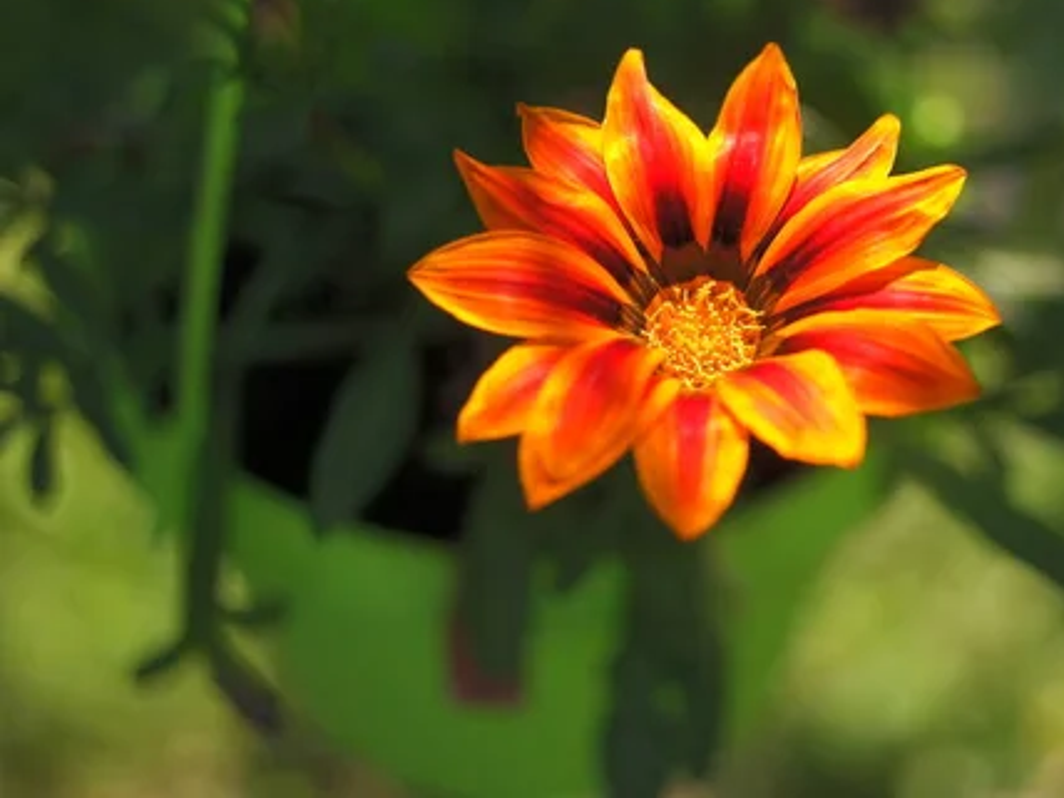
Measured from the camera, the orange flower is 351 mm away.
The estimated depth of the orange petal at x=913, y=299 from the camera is 330 mm.
The spot at x=565, y=324 appears at a camera distance of 328 mm.
Measured from the camera, the farther of the pollen center disc and the spot at x=175, y=123 is the spot at x=175, y=123.
The spot at x=175, y=123 lies at a distance from the orange flower at x=699, y=294 of about 180 mm.
The real-world distance between the orange petal at x=913, y=299 and the spot at x=95, y=349 is approximately 198 mm.
In camera coordinates, the spot at x=95, y=349 has a depth of 477 mm.
